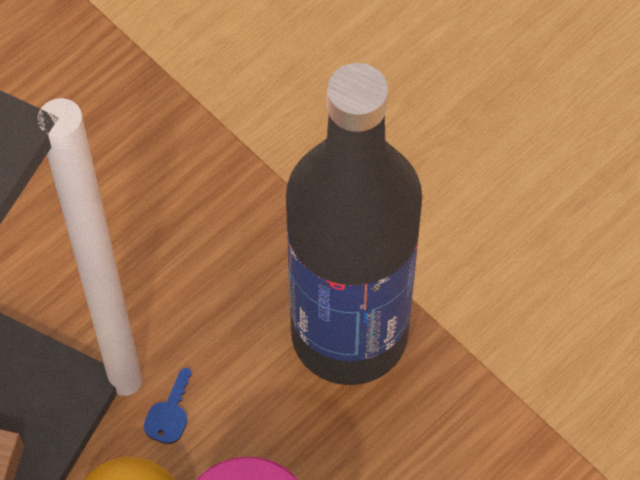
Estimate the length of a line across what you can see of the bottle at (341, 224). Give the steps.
Physical span ≈ 7.3 cm
Edges: (287, 224), (419, 224)
Apparent span = 419 - 287 = 132 px
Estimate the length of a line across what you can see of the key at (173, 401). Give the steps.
Physical span ≈ 5.1 cm
Edges: (157, 440), (188, 369)
Apparent span = sqrt((188 - 157)^2 + (440 - 369)^2) = 77 px
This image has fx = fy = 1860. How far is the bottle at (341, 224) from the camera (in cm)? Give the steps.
Distance = focal length * physical span / apparent span = 1860 * 7.3 / 132 = 102.9 cm
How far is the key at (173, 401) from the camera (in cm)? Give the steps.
Distance = focal length * physical span / apparent span = 1860 * 5.1 / 77 = 123.2 cm
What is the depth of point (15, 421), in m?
1.157
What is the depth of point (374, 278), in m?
1.043
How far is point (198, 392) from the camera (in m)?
1.178
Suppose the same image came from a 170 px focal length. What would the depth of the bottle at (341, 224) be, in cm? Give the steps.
Distance = focal length * physical span / apparent span = 170 * 7.3 / 132 = 9.4 cm
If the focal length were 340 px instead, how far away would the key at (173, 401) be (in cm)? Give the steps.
Distance = focal length * physical span / apparent span = 340 * 5.1 / 77 = 22.5 cm
